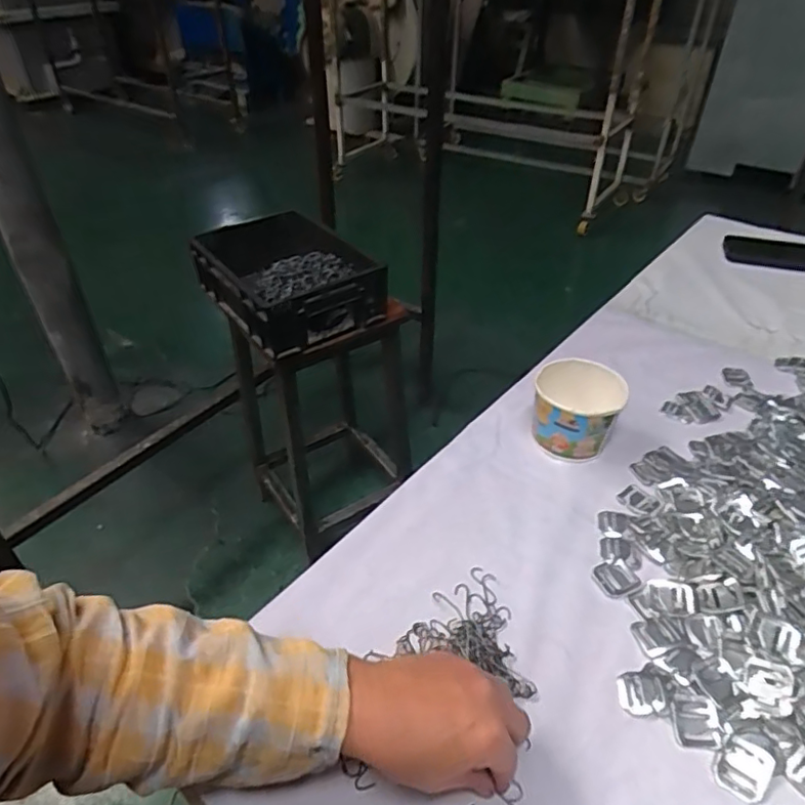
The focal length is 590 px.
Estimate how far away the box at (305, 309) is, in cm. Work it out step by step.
Opposite edges: (224, 312), (377, 262)
Real size ≈ 31.0 cm
Size in pixels = √((377 − 224)² + (312 − 262)²) = 161 px
Distance = focal length × real size ÷ size in pixels = 590 × 31.0 ÷ 161 = 113.6 cm
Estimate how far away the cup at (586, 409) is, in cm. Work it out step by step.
Opposite edges: (580, 358), (580, 460)
Real size ≈ 10.9 cm
Size in pixels = 460 − 358 = 102 px
Distance = focal length × real size ÷ size in pixels = 590 × 10.9 ÷ 102 = 63.0 cm
